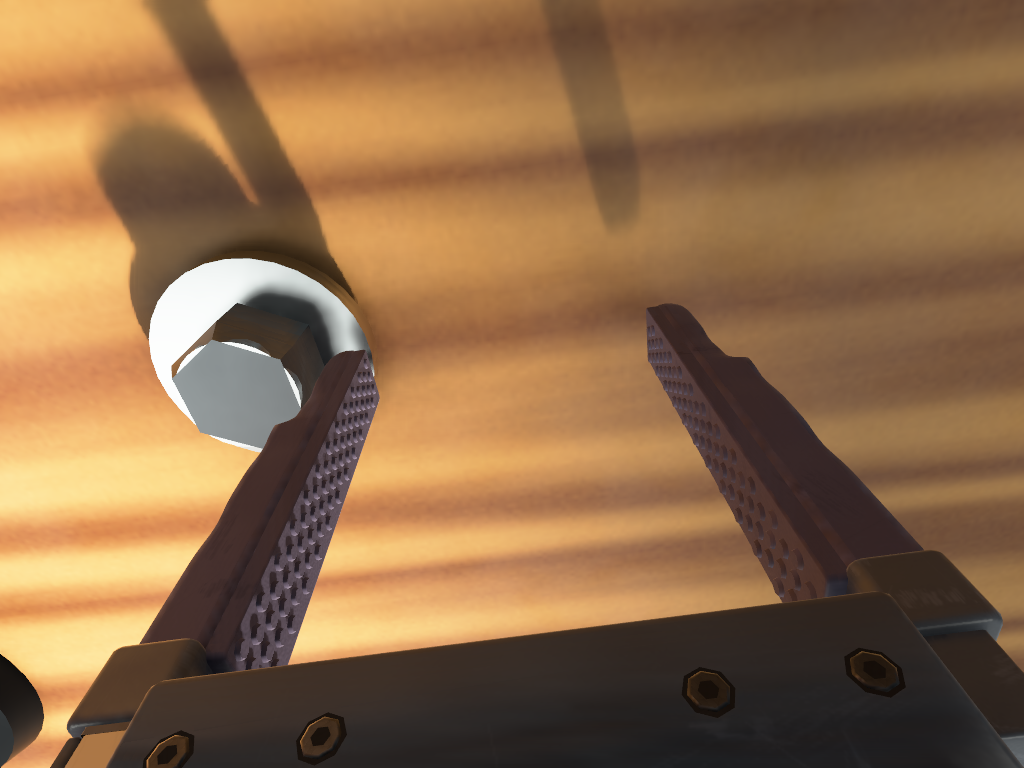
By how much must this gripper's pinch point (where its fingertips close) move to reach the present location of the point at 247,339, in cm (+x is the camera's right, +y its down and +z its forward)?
(-7.1, -0.3, -1.2)

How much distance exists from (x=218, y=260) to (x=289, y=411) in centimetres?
4.7

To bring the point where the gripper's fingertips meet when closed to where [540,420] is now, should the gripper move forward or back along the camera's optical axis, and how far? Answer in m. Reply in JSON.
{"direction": "forward", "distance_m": 0.032}

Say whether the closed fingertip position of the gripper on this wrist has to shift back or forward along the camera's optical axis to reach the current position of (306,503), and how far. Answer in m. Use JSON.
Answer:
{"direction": "back", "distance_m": 0.058}

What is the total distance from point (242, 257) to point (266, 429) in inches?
1.96

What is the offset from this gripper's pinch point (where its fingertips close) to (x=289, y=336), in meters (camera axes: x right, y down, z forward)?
(-0.062, -0.005, -0.006)

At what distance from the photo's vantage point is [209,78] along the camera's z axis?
147 millimetres

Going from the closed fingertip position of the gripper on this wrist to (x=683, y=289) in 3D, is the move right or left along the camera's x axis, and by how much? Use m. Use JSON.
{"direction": "right", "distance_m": 0.055}

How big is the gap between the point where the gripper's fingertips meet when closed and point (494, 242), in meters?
0.03

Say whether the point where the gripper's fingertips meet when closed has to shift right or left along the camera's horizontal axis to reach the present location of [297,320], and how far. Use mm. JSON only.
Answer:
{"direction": "left", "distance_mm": 63}

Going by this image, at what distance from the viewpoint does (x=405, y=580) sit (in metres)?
0.23

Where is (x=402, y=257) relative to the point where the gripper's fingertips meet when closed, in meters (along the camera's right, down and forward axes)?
(-0.032, -0.029, 0.003)

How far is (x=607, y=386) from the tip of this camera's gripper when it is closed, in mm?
44

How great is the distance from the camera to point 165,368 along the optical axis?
0.18m

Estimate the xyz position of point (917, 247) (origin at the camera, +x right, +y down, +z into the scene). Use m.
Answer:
(0.123, -0.042, 0.174)

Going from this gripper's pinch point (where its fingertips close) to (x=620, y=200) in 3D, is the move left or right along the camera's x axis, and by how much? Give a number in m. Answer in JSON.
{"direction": "right", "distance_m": 0.032}

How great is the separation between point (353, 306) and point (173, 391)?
6.5cm

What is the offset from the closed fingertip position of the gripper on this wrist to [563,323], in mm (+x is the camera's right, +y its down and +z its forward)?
(17, -11, 15)

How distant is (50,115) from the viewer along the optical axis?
15.1cm

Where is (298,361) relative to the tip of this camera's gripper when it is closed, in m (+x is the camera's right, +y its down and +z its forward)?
(-0.059, 0.003, -0.007)
